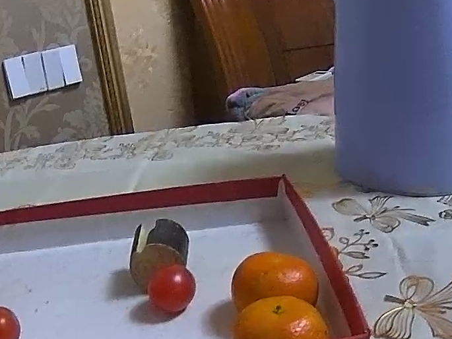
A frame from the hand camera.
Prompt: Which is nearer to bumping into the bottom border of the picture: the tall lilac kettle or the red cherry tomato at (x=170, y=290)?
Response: the red cherry tomato

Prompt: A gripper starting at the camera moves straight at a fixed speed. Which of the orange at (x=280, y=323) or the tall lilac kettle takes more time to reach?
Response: the tall lilac kettle

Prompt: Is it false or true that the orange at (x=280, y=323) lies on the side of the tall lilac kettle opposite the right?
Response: true

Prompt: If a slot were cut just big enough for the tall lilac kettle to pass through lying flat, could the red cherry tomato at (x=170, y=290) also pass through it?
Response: yes

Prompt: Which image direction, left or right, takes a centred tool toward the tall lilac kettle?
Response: right

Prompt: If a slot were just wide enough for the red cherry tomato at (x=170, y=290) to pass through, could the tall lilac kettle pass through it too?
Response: no

